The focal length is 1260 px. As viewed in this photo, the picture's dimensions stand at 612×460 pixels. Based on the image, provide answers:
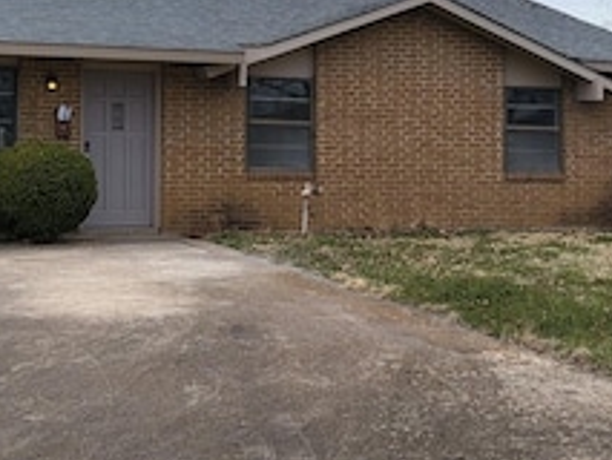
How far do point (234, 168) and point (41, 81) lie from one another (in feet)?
9.13

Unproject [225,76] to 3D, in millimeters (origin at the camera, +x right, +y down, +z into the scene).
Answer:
(-1081, -2072, 16931)

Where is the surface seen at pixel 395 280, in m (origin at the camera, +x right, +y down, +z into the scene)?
(0.81, 0.45, 11.49)

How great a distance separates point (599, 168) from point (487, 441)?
44.2ft

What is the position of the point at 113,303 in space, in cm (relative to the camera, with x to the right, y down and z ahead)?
(-151, 57, 1005)

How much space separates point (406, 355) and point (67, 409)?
2.33 m

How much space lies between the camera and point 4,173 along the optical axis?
1479 centimetres

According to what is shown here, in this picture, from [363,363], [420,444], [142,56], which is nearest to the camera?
[420,444]

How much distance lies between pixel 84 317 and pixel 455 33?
33.1 ft

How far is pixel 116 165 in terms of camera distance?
55.4ft

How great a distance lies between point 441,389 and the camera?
729cm

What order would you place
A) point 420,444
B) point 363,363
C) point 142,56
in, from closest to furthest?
1. point 420,444
2. point 363,363
3. point 142,56

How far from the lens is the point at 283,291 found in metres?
10.9

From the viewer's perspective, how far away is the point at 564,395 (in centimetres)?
722

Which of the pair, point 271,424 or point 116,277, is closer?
point 271,424

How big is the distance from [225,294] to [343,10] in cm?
928

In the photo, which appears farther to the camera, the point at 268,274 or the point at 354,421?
the point at 268,274

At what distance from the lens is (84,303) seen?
1004 centimetres

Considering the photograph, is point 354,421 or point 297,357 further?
point 297,357

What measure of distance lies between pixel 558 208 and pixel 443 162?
2149 mm

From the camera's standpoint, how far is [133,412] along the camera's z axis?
6.85 m

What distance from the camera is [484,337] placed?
8987 millimetres

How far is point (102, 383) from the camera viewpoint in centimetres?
744
